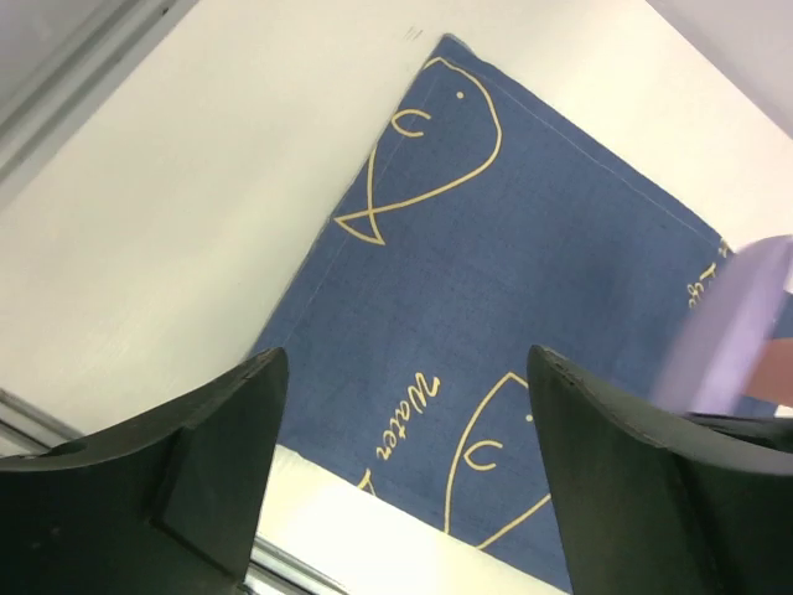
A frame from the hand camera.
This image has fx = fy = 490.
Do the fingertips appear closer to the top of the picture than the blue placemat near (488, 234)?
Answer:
No.
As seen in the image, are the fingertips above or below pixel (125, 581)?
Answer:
Above.
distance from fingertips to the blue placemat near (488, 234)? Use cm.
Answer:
Approximately 34.7 cm.
